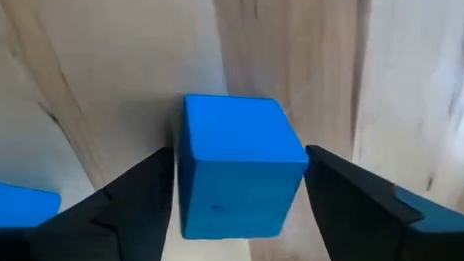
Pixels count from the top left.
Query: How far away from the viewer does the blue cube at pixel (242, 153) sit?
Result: 8.1 centimetres
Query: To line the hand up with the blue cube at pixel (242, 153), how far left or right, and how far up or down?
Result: left by 0.3 centimetres, then up by 1.6 centimetres
